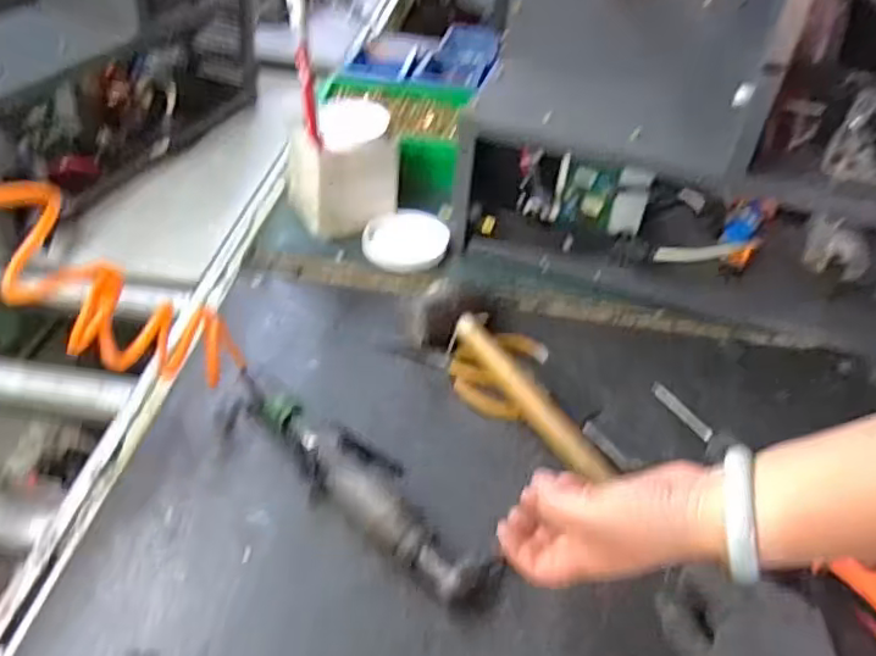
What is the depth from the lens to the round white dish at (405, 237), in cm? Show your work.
Edge pixels: (361, 240), (450, 240)
Real size across the line of sight ≈ 10.5 cm
Size in pixels = 450 - 361 = 89 px
Focal length ≈ 710 px
Depth = focal length * real size / size in pixels = 710 * 10.5 / 89 = 83.8 cm
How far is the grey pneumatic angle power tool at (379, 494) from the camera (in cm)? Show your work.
Edge pixels: (239, 372), (493, 597)
Real size across the line of sight ≈ 28.6 cm
Size in pixels = sqrt((493 - 239)^2 + (597 - 372)^2) = 339 px
Depth = focal length * real size / size in pixels = 710 * 28.6 / 339 = 59.9 cm
